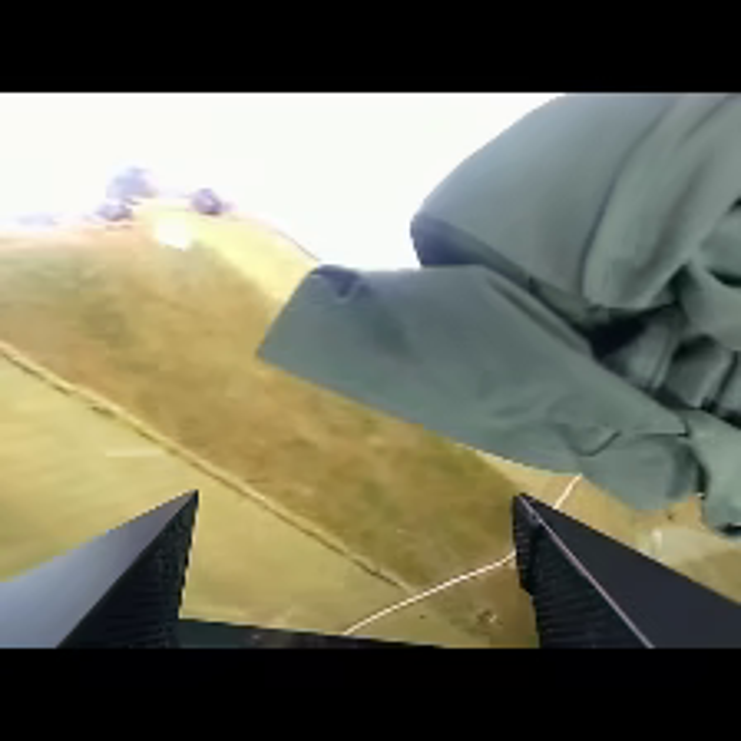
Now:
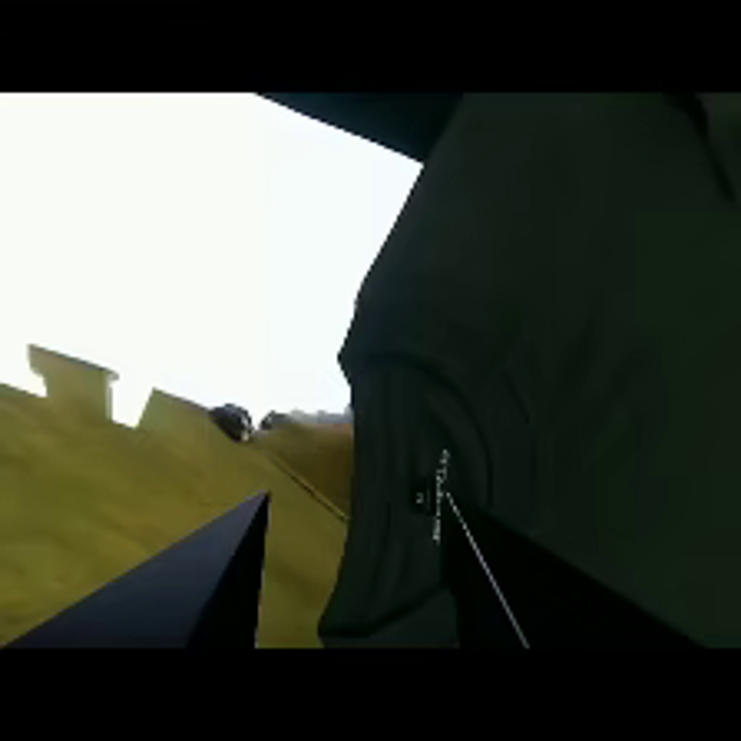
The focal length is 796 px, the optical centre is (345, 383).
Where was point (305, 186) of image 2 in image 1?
out of view
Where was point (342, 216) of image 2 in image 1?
out of view
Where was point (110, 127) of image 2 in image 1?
out of view
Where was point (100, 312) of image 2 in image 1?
out of view
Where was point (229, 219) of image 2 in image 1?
out of view
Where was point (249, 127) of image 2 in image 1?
out of view
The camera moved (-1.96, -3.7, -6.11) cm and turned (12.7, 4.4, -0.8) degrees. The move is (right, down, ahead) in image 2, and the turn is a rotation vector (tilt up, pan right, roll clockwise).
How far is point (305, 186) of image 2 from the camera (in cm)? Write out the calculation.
Match in image 1: out of view, so can't triangulate
Estimated depth ~ 34.6 cm
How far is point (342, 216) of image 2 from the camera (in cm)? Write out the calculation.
Match in image 1: out of view, so can't triangulate
Estimated depth ~ 35.3 cm
